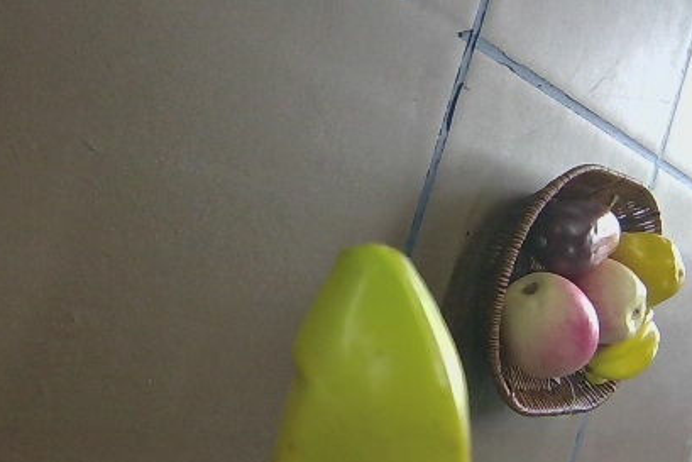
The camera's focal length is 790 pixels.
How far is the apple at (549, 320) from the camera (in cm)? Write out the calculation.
Actual size ≈ 8.4 cm
Opposite edges: (549, 273), (549, 376)
Size in the image = 376 - 273 = 103 px
Distance = focal length · actual size / size in the image = 790 · 8.4 / 103 = 64.4 cm
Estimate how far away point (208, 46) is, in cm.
44.6
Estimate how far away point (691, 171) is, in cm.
95.3
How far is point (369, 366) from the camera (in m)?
0.118
